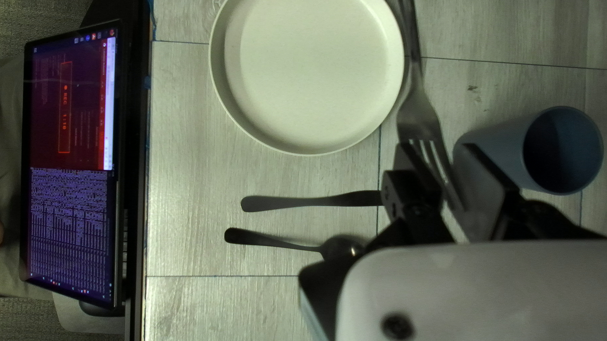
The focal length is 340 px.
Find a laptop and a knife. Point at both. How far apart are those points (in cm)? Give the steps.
Laptop: pixel (70, 164), depth ~ 45.7 cm
Knife: pixel (310, 202), depth ~ 46.2 cm
Offset across the image ~ 32.7 cm
Depth offset = 46.2 - 45.7 = 0.5 cm
Total distance = sqrt(offset across the image**2 + depth offset**2) = sqrt(32.7**2 + 0.5**2) = 32.7 cm
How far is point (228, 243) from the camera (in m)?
0.453
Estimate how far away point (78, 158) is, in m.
0.450
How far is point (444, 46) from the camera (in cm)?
47.9
